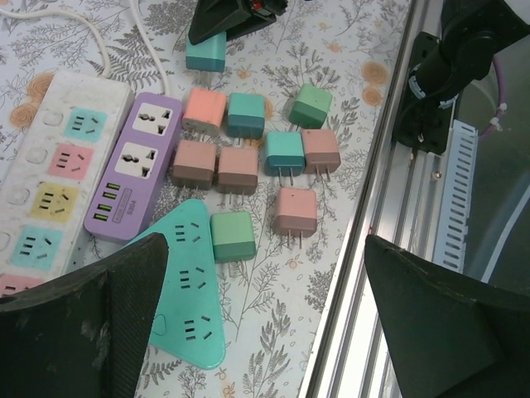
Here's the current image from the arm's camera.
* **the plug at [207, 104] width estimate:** 41 millimetres
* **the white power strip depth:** 301 millimetres
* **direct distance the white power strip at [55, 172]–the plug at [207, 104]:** 164 millimetres
